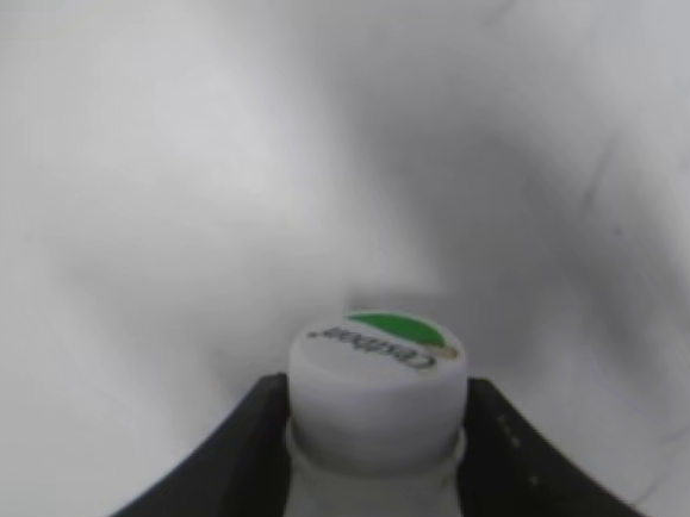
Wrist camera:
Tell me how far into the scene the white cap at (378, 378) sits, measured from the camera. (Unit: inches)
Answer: 4
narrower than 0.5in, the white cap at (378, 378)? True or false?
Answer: false
